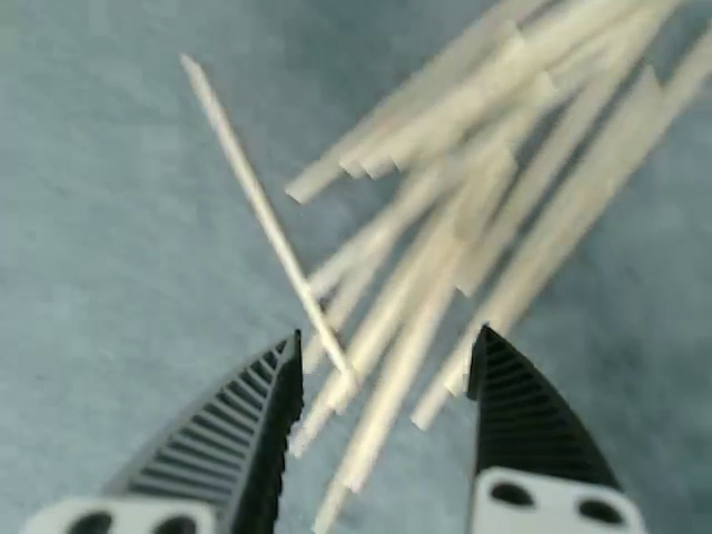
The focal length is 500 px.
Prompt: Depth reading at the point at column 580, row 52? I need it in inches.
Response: Its depth is about 8.7 inches.

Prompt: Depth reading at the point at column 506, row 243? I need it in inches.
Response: Its depth is about 9.5 inches.

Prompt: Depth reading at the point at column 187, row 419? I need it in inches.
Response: Its depth is about 3.8 inches.

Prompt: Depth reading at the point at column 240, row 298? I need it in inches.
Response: Its depth is about 11.0 inches.

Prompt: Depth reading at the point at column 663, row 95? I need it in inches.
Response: Its depth is about 8.6 inches.

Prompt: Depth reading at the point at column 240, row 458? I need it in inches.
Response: Its depth is about 3.4 inches.

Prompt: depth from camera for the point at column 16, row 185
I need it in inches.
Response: It's roughly 11.9 inches from the lens.

